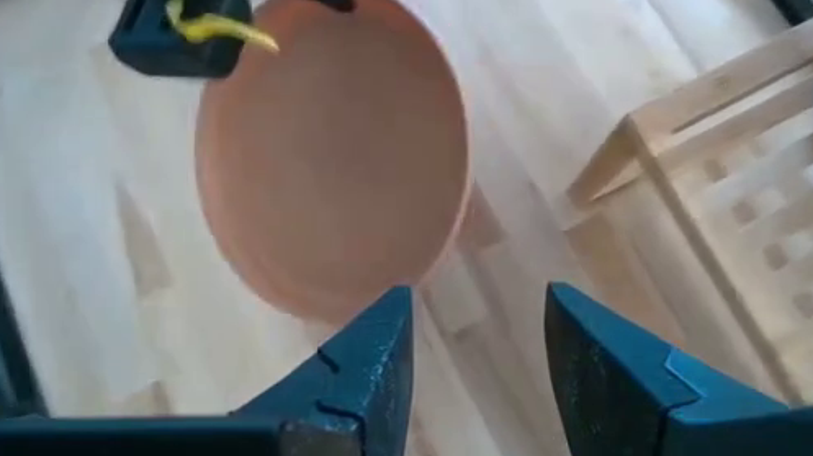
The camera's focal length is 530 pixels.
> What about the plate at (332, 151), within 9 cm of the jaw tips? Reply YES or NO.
NO
